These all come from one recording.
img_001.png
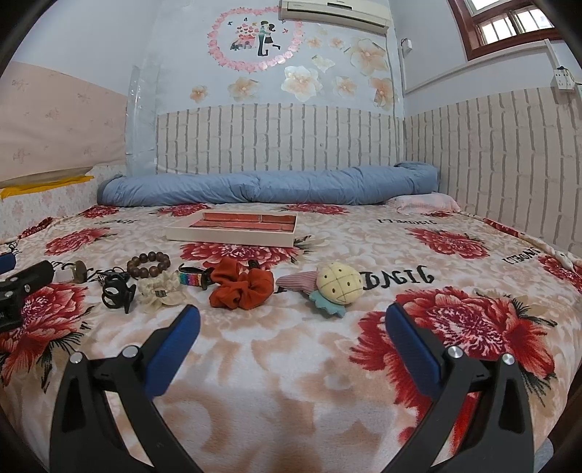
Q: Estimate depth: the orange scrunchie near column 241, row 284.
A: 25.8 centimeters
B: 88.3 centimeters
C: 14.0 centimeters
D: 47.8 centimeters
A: A: 25.8 centimeters
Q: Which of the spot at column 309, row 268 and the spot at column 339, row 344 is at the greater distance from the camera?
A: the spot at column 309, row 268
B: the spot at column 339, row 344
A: A: the spot at column 309, row 268
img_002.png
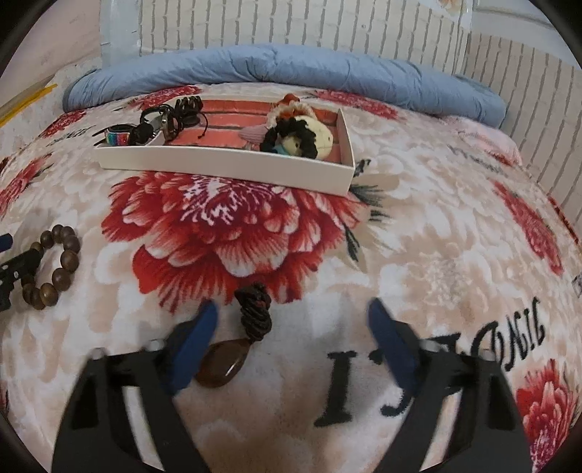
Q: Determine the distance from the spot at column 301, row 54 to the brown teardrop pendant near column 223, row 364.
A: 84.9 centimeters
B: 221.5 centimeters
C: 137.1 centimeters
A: A: 84.9 centimeters
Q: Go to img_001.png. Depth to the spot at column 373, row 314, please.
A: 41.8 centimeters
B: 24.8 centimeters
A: B: 24.8 centimeters
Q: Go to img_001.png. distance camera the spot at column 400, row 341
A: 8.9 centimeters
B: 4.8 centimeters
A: A: 8.9 centimeters
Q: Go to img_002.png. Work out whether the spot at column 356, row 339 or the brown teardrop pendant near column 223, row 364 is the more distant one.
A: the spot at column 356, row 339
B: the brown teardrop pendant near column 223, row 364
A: A: the spot at column 356, row 339
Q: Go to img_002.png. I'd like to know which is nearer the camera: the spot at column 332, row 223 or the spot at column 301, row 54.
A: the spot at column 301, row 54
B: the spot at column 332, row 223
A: B: the spot at column 332, row 223
